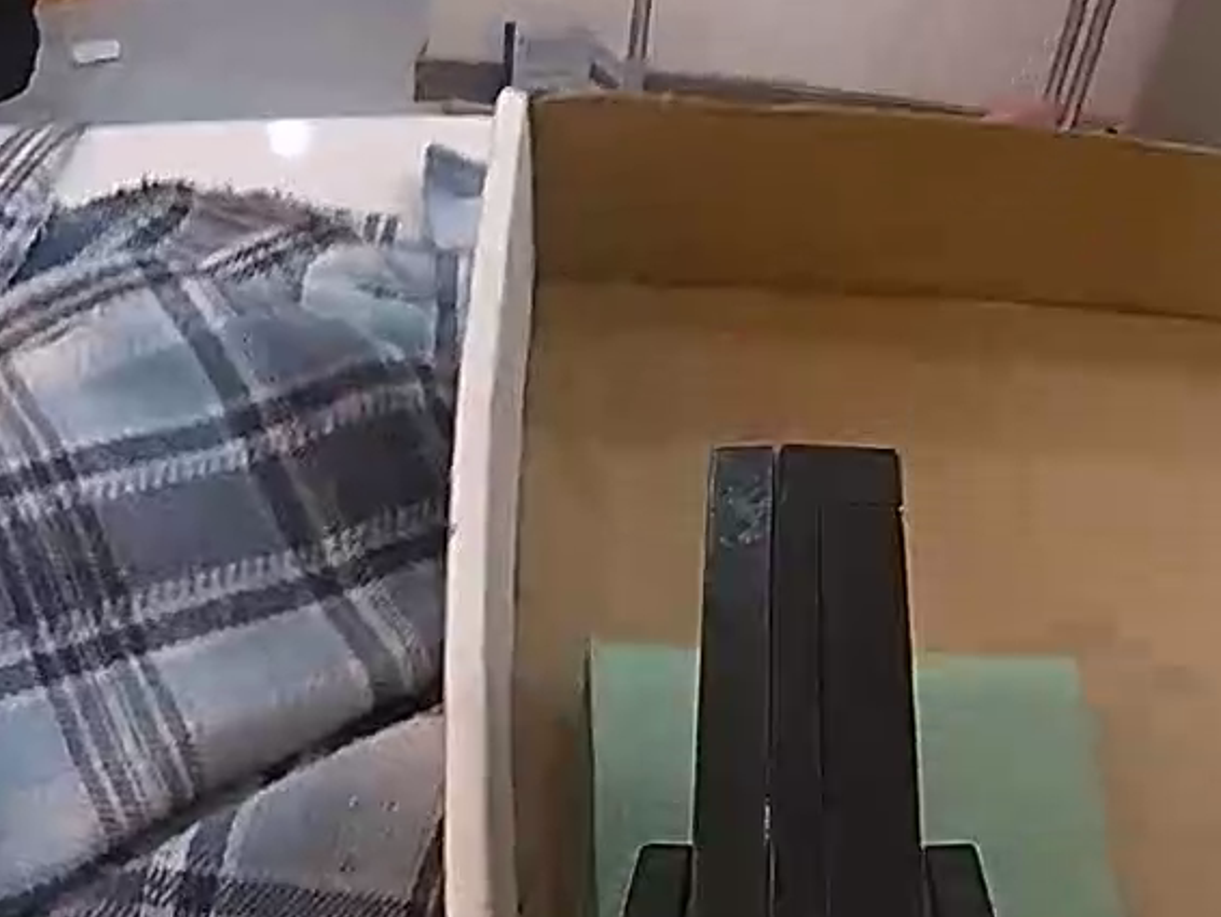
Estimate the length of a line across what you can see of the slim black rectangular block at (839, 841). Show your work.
True size ≈ 1.8 cm
Edge pixels: (691, 841), (920, 841)
Size in the image = 920 - 691 = 229 px
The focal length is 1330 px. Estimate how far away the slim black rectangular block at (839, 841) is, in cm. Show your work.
Depth = focal length × true size / size in the image = 1330 × 1.8 / 229 = 10.5 cm
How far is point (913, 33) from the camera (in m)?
1.608
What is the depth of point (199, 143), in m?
0.274
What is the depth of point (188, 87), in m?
1.597
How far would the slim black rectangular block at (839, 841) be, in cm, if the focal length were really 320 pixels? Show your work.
Depth = focal length × true size / size in the image = 320 × 1.8 / 229 = 2.5 cm
